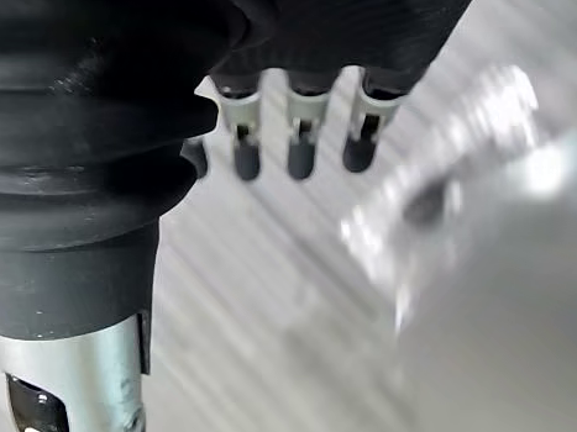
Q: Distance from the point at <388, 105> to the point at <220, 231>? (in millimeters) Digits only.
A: 540
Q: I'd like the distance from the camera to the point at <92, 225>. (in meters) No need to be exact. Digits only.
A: 0.06
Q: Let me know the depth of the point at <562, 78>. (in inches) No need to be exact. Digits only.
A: 21
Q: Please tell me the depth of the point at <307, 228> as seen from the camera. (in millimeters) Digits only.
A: 624
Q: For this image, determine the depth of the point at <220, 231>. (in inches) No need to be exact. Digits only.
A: 26
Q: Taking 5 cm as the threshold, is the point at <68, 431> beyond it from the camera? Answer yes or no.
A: yes
